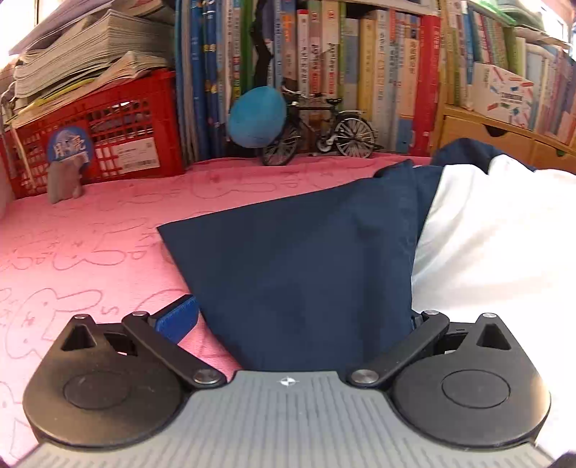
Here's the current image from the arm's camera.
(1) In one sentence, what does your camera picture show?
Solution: It shows my gripper in front of navy and white fabric draped over a pink-covered table, with books, a model bicycle and a red basket of papers at the back.
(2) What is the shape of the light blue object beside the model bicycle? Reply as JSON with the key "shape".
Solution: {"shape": "round"}
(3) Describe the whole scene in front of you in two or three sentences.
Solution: My two dark gripper fingers are in front of a table covered with a pink cloth printed with line drawings, and a navy blue and white piece of fabric is draped over it. Behind the fabric are a row of books, a small black model bicycle and a round blue object. A red plastic basket full of papers sits at the back left, and wooden drawers are at the back right.
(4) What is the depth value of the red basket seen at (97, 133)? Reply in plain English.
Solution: The z-distance from the camera to the red basket seen at (97, 133) is 27.5 centimeters.
